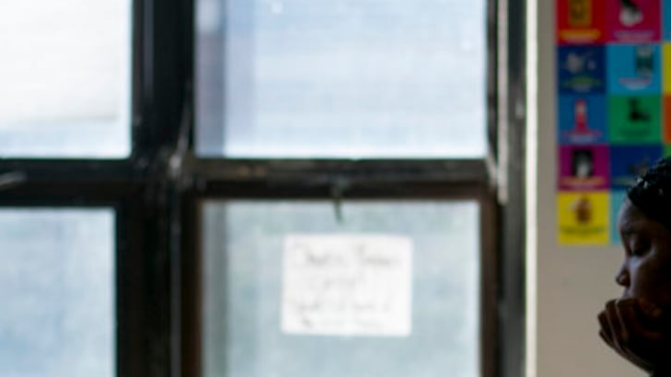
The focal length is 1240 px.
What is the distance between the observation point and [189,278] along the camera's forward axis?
2.56 m

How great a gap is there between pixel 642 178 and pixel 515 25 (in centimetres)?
103

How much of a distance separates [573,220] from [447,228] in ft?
0.87

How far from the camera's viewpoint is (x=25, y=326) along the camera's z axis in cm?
261

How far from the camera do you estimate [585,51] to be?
242cm

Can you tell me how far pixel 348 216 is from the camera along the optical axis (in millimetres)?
2541

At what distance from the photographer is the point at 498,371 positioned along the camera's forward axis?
8.18ft

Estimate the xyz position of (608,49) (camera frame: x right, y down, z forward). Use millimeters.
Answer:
(535, -273, 2413)

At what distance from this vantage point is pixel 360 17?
2.56 m

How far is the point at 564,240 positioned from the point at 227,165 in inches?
27.6

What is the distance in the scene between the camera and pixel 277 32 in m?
2.57

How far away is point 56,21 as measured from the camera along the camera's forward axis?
2629mm

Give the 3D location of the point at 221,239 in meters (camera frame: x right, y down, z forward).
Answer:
(-0.23, 0.11, 2.58)

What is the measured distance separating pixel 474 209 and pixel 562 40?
38cm

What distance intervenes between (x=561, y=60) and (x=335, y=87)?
46 cm

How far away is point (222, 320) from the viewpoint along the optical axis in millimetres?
2569

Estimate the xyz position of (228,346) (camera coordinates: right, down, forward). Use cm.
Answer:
(-22, 33, 257)

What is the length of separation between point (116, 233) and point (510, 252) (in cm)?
81
